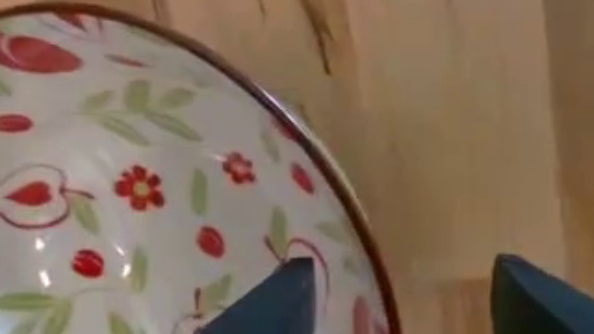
Q: How far ahead, along the approach direction, is the cherry-patterned bowl at <95, 184> from the gripper fingers? Roughly is fine. Answer in a sentence.
A: The gripper's remaining advance to be level with the cherry-patterned bowl at <95, 184> is 0.06m.
Q: Does the ray from the fingers go within 0.05m of the cherry-patterned bowl at <95, 184>? Answer yes or no.
A: no
